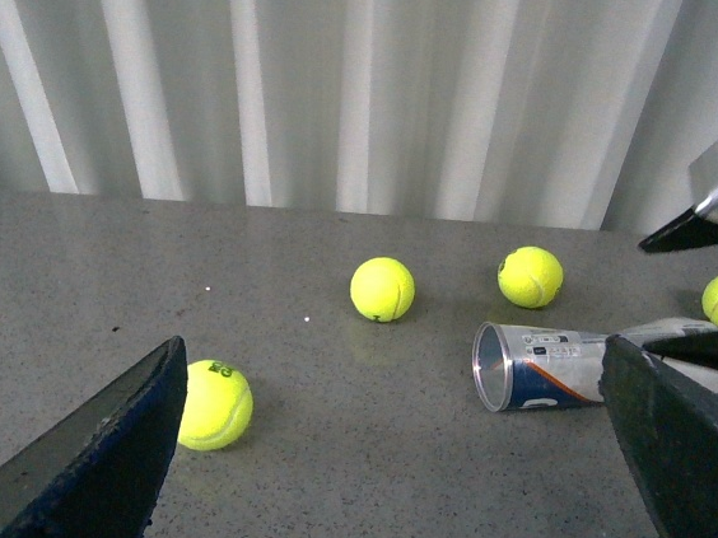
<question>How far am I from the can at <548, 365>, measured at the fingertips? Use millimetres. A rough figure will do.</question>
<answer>339 mm.</answer>
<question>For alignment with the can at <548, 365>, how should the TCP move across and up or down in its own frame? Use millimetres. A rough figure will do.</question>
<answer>Right: 153 mm, down: 207 mm.</answer>
